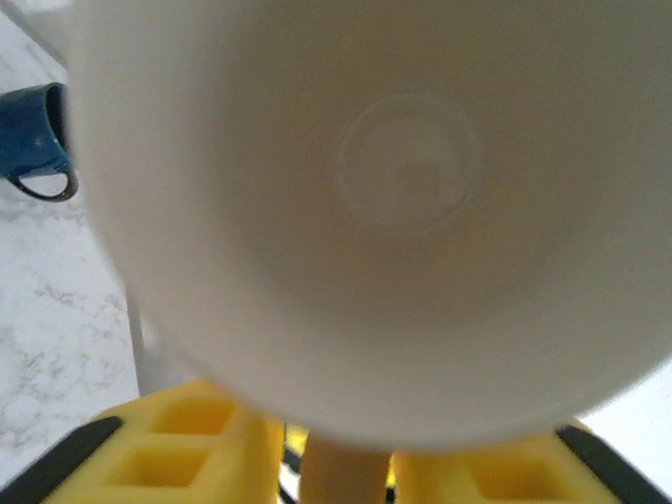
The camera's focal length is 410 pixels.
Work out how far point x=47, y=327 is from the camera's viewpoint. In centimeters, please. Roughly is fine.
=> around 45 cm
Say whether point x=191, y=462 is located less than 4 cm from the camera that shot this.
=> no
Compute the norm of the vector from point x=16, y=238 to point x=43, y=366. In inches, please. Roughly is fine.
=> around 6 in
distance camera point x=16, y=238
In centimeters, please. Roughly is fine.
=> around 43 cm
